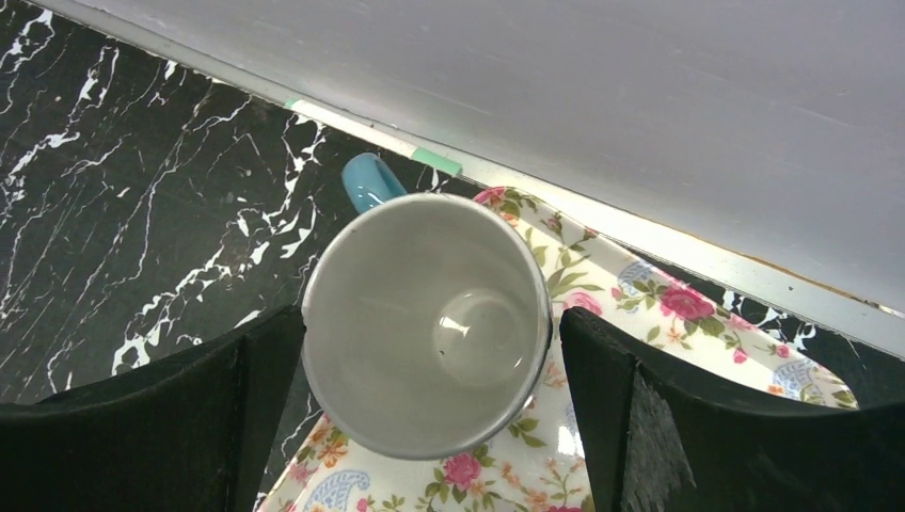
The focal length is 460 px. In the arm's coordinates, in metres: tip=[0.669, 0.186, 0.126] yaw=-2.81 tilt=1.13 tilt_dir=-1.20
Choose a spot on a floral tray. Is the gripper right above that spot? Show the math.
Floral tray: pixel (523, 474)
Going straight down, the gripper lands at: (444, 331)
Gap right in the image ≈ 0.033 m
Gap up in the image ≈ -0.066 m
Image right, in the arm's axes = (cos(yaw), sin(yaw)) = (cos(-2.81), sin(-2.81)) = (-0.946, -0.326)
Image up, in the arm's axes = (-sin(yaw), cos(yaw)) = (0.326, -0.946)
Move = gap right × image right + gap up × image up = 0.033 × (-0.946, -0.326) + (-0.066) × (0.326, -0.946) = (-0.053, 0.052) m
New position = tip + move = (0.669, 0.186) + (-0.053, 0.052) = (0.616, 0.238) m
Distance to move = √((-0.053)² + 0.052²) = 0.074 m
Lined up (within 0.02 m)? 0.074 ≥ 0.02, so no
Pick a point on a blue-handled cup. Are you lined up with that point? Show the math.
Blue-handled cup: pixel (425, 304)
Going straight down, the gripper lands at: (444, 331)
Gap right in the image ≈ -0.007 m
Gap up in the image ≈ 0.010 m
Image right, in the arm's axes = (cos(yaw), sin(yaw)) = (cos(-2.81), sin(-2.81)) = (-0.946, -0.326)
Image up, in the arm's axes = (-sin(yaw), cos(yaw)) = (0.326, -0.946)
Move = gap right × image right + gap up × image up = -0.007 × (-0.946, -0.326) + 0.010 × (0.326, -0.946) = (0.010, -0.007) m
New position = tip + move = (0.669, 0.186) + (0.010, -0.007) = (0.679, 0.179) m
Distance to move = √(0.010² + (-0.007)²) = 0.012 m
Lined up (within 0.02 m)? 0.012 < 0.02, so yes
